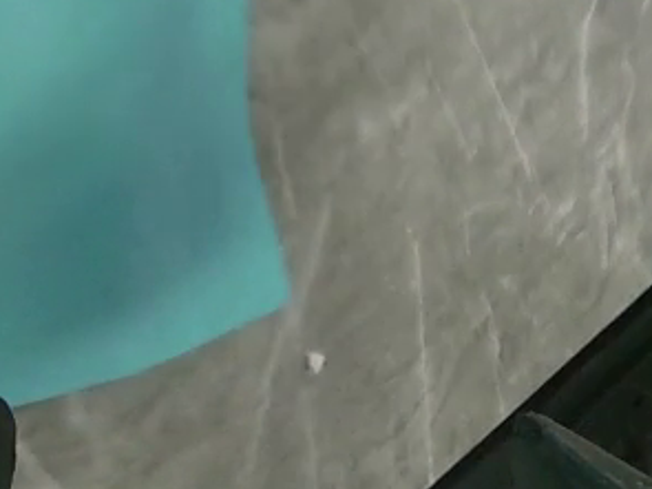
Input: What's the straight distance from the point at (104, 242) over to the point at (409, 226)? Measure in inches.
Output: roughly 4.4 in
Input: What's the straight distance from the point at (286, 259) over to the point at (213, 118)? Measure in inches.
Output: roughly 2.0 in
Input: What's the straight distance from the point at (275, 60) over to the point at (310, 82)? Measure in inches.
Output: roughly 0.6 in
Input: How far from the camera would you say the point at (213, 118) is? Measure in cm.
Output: Close to 26.3 cm.
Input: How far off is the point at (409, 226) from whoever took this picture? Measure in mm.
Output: Approximately 308 mm.
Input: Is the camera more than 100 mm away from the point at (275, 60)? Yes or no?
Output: yes
